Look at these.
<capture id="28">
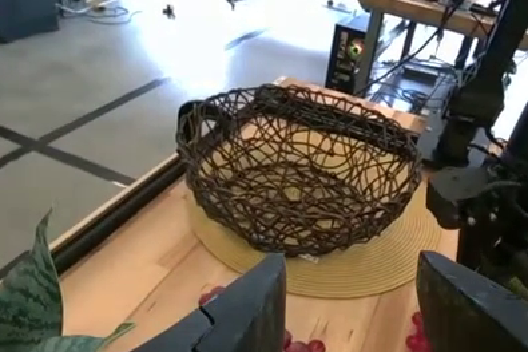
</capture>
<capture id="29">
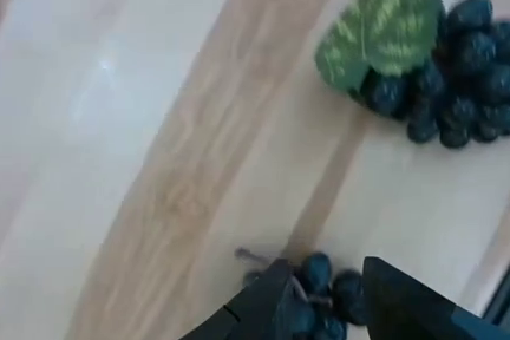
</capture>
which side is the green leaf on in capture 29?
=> right
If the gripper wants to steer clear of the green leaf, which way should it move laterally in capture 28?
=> right
